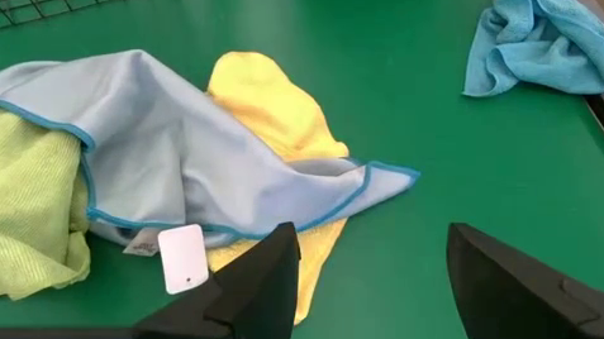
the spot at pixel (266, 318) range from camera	7cm
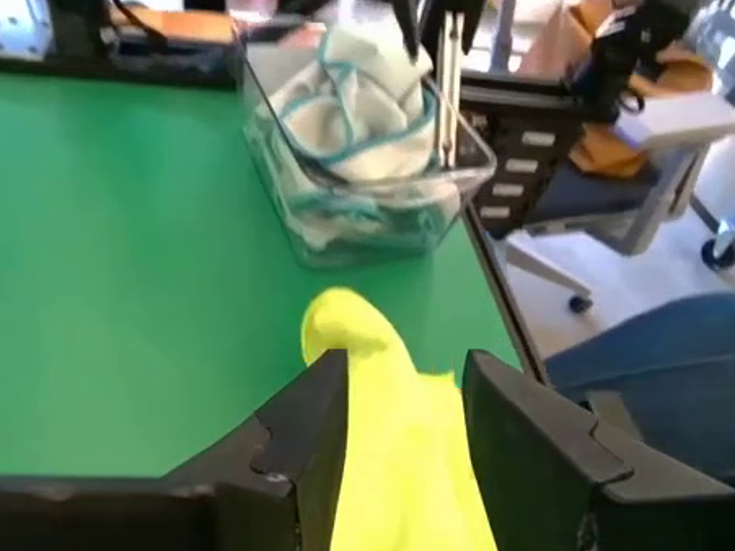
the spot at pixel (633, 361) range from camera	58cm
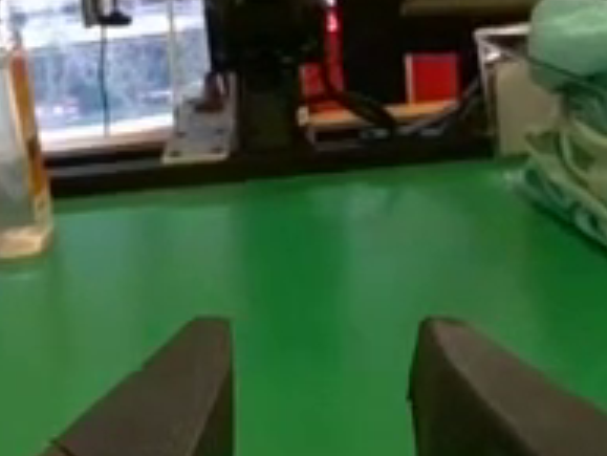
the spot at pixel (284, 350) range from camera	51cm
